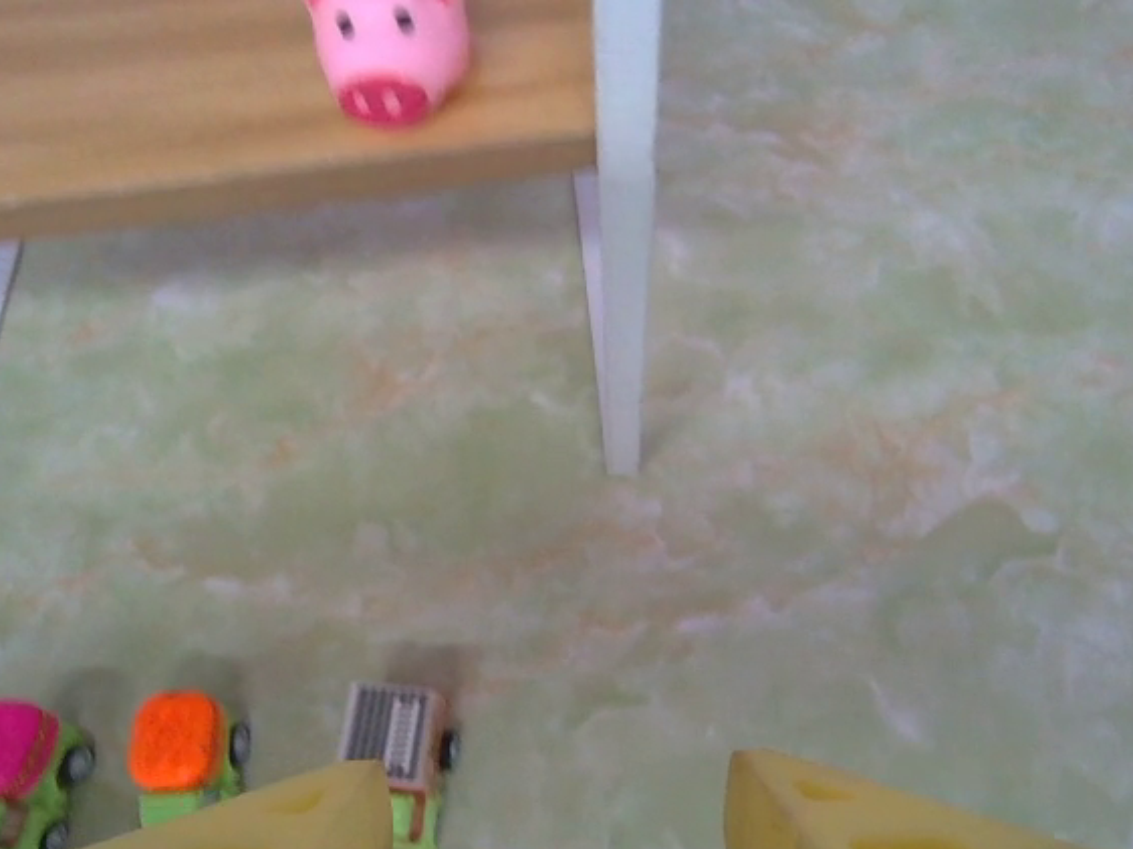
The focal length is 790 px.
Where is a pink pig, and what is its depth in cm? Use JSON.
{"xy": [392, 59], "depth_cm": 14.9}
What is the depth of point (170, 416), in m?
0.33
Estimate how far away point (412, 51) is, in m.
0.15
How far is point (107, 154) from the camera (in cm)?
16.8
